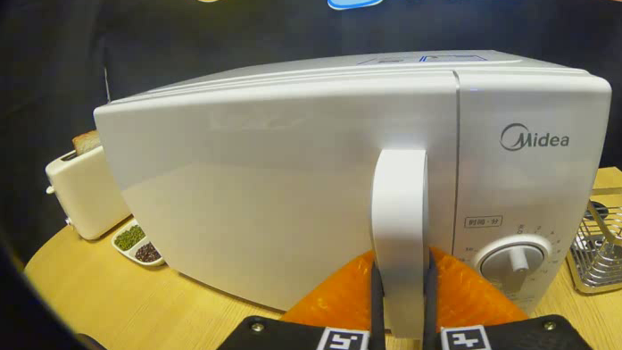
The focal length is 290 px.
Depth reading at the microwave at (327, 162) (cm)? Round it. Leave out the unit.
13
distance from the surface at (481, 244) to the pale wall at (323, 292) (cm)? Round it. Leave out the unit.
Pale wall not found
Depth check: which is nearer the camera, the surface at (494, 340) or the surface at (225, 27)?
surface at (494, 340)
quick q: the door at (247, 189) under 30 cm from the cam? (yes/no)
Yes
